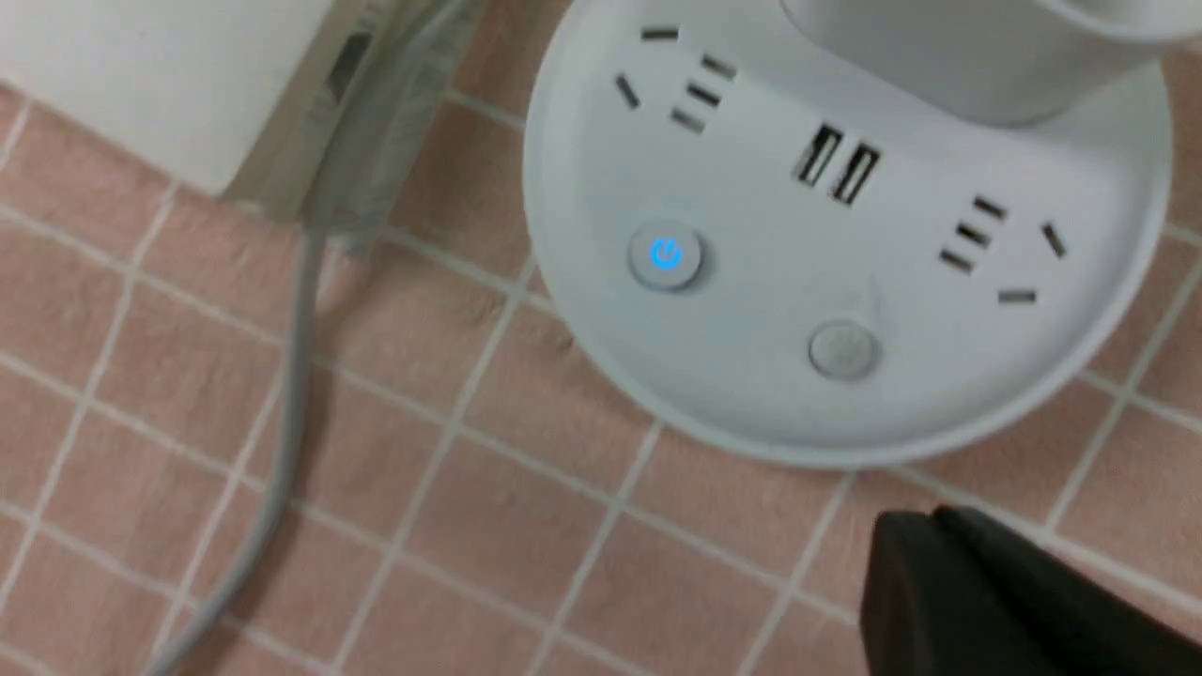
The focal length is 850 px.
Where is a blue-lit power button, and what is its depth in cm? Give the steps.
Position in the image: (665, 245)
Edge pixels: (629, 255), (701, 255)
Size in pixels = 701 - 629 = 72 px
Actual size ~ 1.6 cm
Depth = focal length * actual size / size in pixels = 850 * 1.6 / 72 = 18.9 cm
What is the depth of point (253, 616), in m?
0.238
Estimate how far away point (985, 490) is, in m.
0.217
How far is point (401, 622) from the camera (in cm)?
23.4
